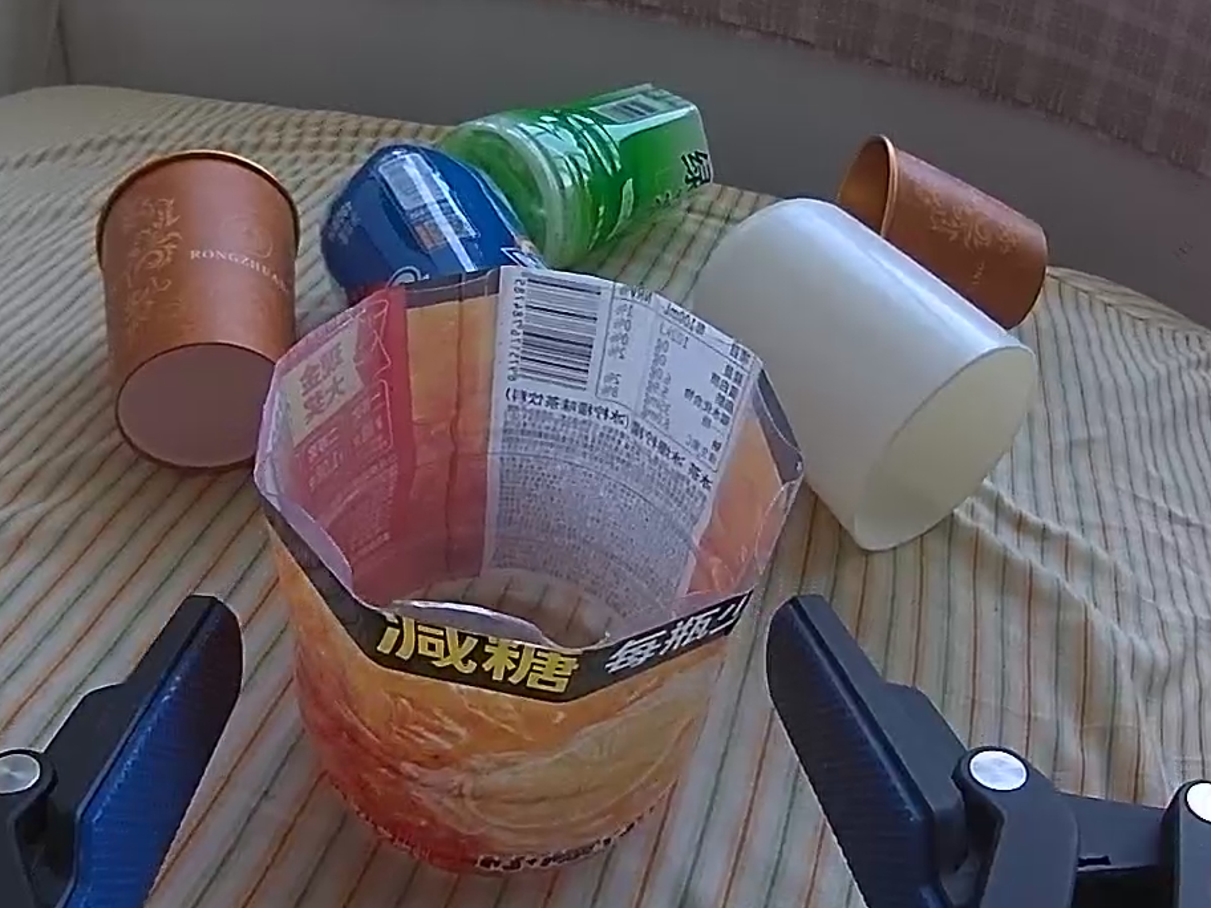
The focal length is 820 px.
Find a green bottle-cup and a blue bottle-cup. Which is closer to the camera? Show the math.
Green bottle-cup: pixel (599, 157), depth ≈ 29.1 cm
Blue bottle-cup: pixel (416, 207), depth ≈ 23.4 cm
Depths: 23.4 < 29.1
Closer: blue bottle-cup
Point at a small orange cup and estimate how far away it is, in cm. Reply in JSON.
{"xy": [944, 222], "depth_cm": 27.6}
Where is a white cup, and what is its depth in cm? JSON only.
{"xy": [879, 369], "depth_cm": 19.1}
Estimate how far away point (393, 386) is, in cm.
14.3
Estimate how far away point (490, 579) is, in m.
0.175
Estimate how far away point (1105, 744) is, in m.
0.160
